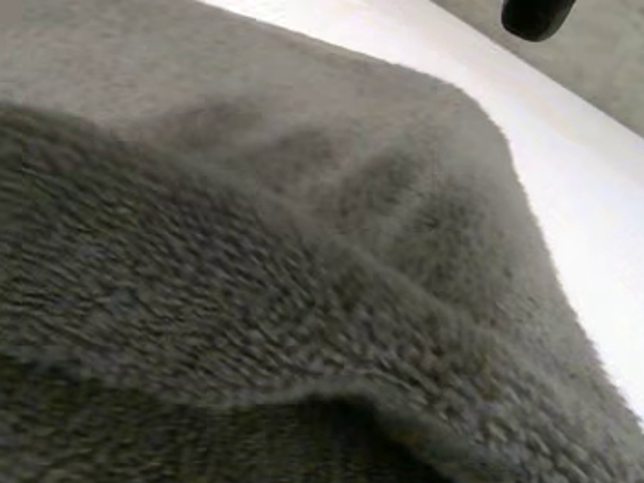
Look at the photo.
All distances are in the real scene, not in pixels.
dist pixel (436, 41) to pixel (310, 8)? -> About 0.134 m, straight-line.
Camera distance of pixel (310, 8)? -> I'd say 0.486 m.
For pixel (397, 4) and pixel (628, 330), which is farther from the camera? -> Pixel (397, 4), I'd say.
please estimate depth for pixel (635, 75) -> Roughly 0.629 m from the viewpoint.
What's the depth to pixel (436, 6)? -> It's about 0.672 m away.
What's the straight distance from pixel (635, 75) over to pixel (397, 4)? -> roughly 0.210 m
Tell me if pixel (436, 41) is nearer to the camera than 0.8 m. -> Yes
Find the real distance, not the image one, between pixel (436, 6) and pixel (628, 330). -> Around 0.411 m, point to point.
